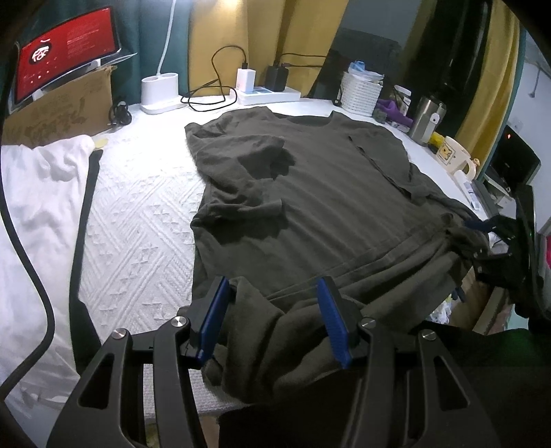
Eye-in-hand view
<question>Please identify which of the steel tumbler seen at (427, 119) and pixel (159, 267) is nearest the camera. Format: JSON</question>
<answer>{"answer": "pixel (159, 267)"}</answer>
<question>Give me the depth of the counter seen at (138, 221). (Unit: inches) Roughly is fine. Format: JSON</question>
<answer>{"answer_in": 7}</answer>
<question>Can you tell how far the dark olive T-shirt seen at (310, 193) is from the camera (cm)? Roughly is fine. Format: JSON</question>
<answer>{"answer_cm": 25}</answer>
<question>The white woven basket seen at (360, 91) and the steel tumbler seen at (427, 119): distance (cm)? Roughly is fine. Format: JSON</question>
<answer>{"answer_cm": 21}</answer>
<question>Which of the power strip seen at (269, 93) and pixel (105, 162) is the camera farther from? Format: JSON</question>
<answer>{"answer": "power strip seen at (269, 93)"}</answer>
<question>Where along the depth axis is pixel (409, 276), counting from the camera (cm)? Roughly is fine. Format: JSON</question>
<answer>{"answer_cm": 19}</answer>
